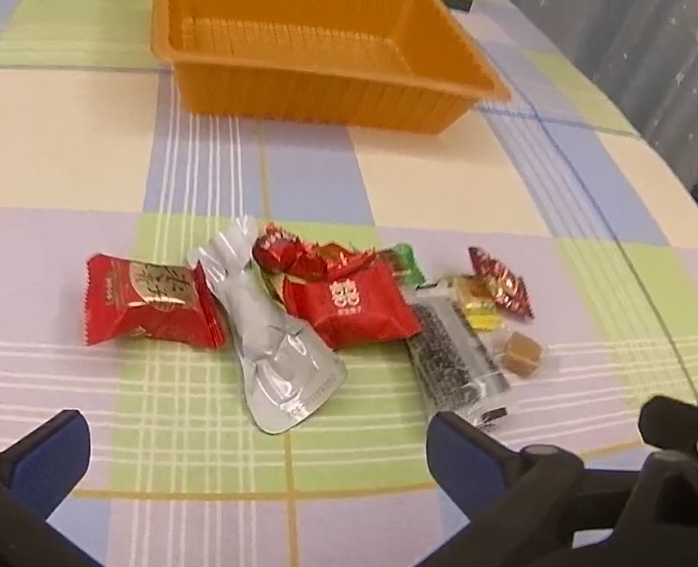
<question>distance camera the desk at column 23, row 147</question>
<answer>34.1 centimetres</answer>
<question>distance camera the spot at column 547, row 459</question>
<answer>9.5 centimetres</answer>
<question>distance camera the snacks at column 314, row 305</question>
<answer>29.1 centimetres</answer>
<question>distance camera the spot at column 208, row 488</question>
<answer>23.4 centimetres</answer>
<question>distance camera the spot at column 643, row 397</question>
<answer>34.3 centimetres</answer>
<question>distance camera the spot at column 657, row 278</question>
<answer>43.6 centimetres</answer>
